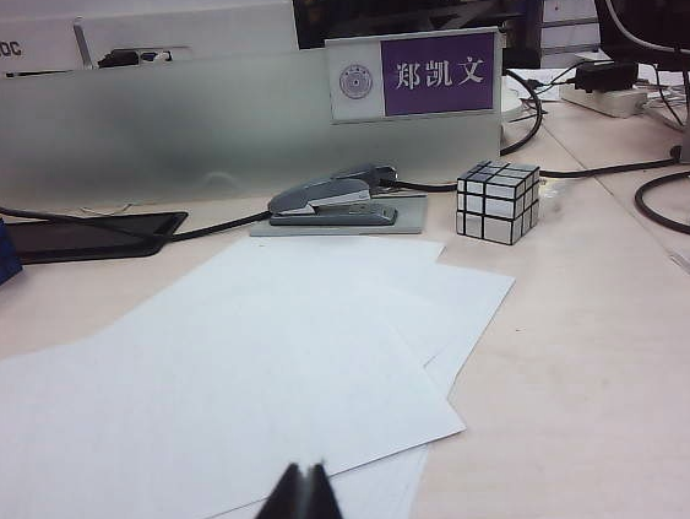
Prompt: Estimate the distance between the camera and pixel x=129, y=9. Answer in m.
Response: The camera depth at pixel x=129, y=9 is 0.748 m.

Prompt: Would you say pixel x=400, y=311 sits under 0.2 m away from the camera? Yes or no?
Response: no

Prompt: How much farther into the scene does pixel x=336, y=47 lie than pixel x=304, y=511? Answer in m.
Response: Pixel x=336, y=47 sits deeper in the scene than pixel x=304, y=511, by 0.314 m.

Prompt: I need to know if pixel x=172, y=184 is closer than 0.5 m to the camera. Yes or no?
Response: no

